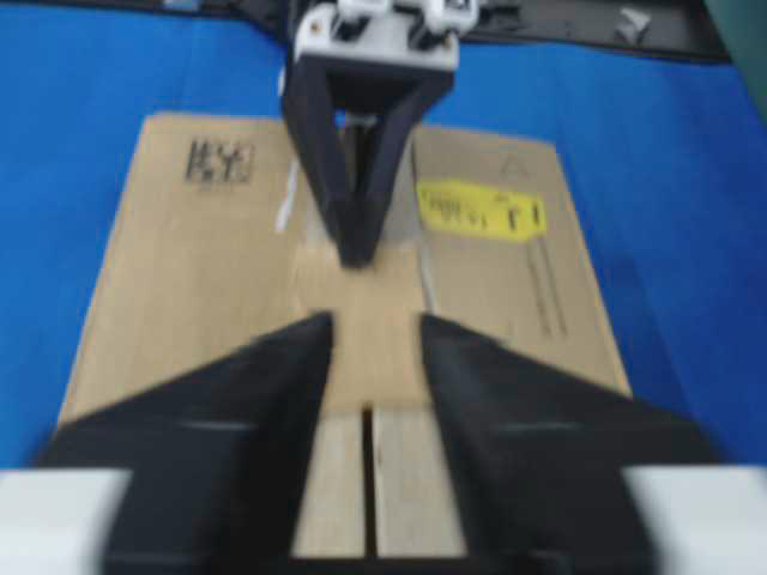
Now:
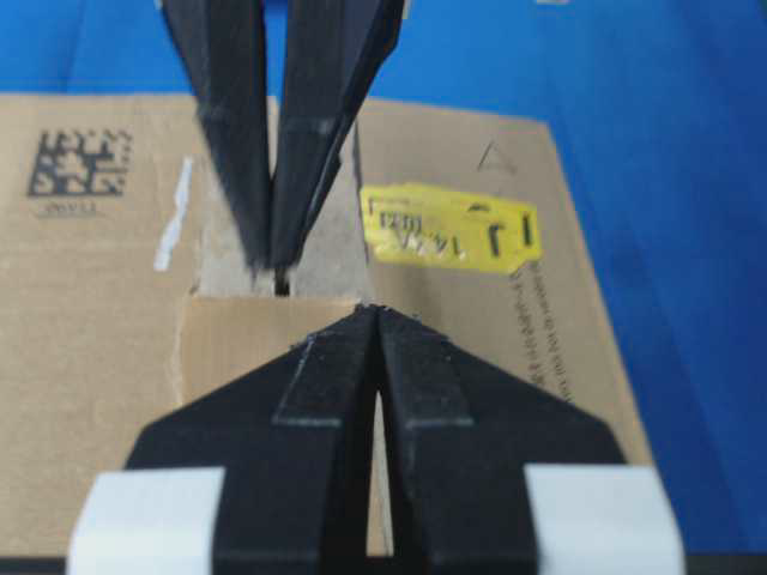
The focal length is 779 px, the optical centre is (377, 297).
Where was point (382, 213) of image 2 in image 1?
[432, 199]
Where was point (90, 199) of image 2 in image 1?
[229, 185]
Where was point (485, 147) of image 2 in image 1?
[507, 160]
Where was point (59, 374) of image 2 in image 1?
[216, 291]
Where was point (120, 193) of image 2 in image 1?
[249, 182]
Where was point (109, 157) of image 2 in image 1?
[240, 159]
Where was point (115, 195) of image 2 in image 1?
[246, 183]
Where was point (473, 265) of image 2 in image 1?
[497, 236]
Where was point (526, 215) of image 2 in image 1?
[536, 204]
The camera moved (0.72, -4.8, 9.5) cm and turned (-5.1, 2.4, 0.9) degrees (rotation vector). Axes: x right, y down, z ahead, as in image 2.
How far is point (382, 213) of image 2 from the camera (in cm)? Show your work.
In image 1: (432, 199)
Lens distortion: small
Without the rotation = (432, 199) rotated by (5.1, -2.4, -0.9) degrees = (398, 127)
Shift in y = 127 − 213 = -86 px
Pixels from centre = 127 − 297 = -170 px
Depth = (focal length × move down − pixels from centre × move ahead) ÷ shift = (779 × (-4.8) − (-170) × 9.5) ÷ (-86) = (-3739.2 − (-1615)) ÷ (-86) = -2124.2 ÷ (-86) = 24.7 cm
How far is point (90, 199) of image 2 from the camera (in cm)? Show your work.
In image 1: (229, 185)
Lens distortion: small
Without the rotation = (229, 185) rotated by (5.1, -2.4, -0.9) degrees = (190, 114)
Shift in x = 190 − 90 = 100 px
Pixels from centre = 190 − 377 = -187 px
Depth = (focal length × move right − pixels from centre × move ahead) ÷ shift = (779 × 0.72 − (-187) × 9.5) ÷ 100 = (560.88 − (-1776.5)) ÷ 100 = 2337.38 ÷ 100 = 23.4 cm
